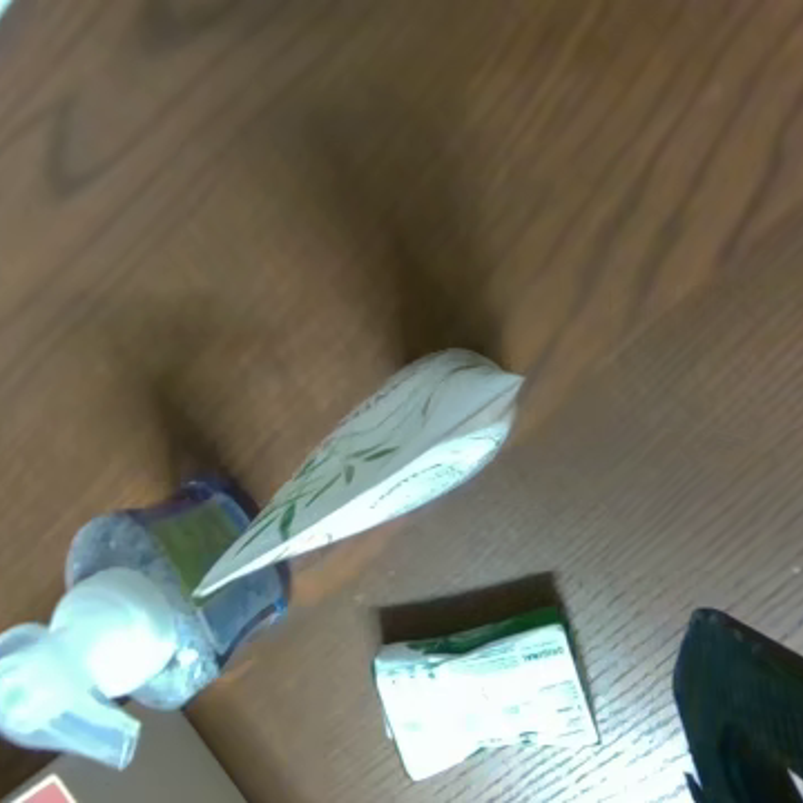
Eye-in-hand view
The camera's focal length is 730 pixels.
Based on the photo, the length of the green-white packet at (480, 688) is estimated at 3.3 in.
Width-wise, the green-white packet at (480, 688) comes in at 1.9 in.
